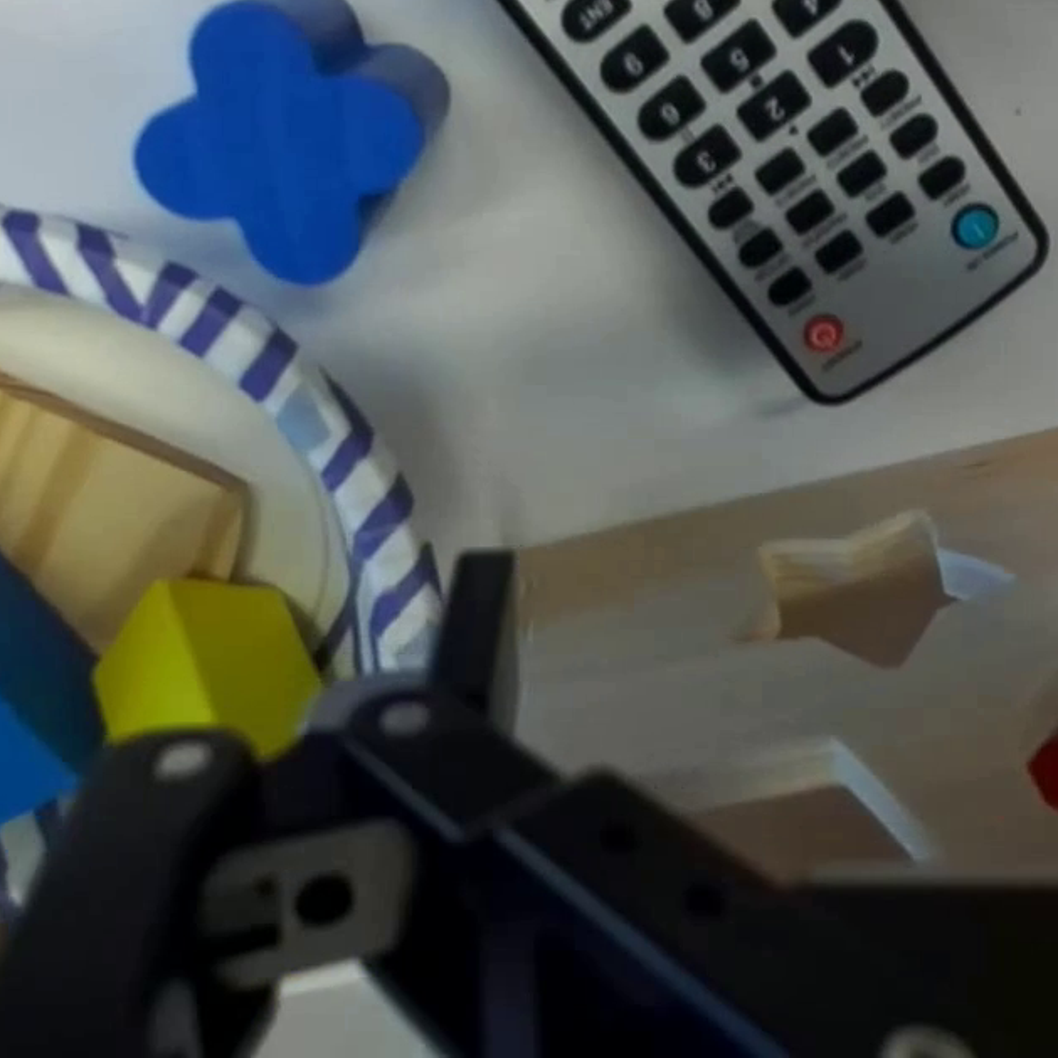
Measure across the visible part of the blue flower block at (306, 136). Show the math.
Actual size ≈ 3.3 cm
Edge pixels: (186, 60), (392, 191)
Apparent size = √((392 - 186)² + (191 - 60)²) = 244 px
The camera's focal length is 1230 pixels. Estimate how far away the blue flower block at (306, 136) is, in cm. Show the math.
Distance from the camera = focal length · actual size / apparent size = 1230 · 3.3 / 244 = 16.6 cm
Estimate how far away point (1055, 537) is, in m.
0.212
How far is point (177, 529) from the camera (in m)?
0.237
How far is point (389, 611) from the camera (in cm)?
21.5
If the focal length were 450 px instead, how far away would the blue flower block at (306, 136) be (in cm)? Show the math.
Distance from the camera = focal length · actual size / apparent size = 450 · 3.3 / 244 = 6.1 cm
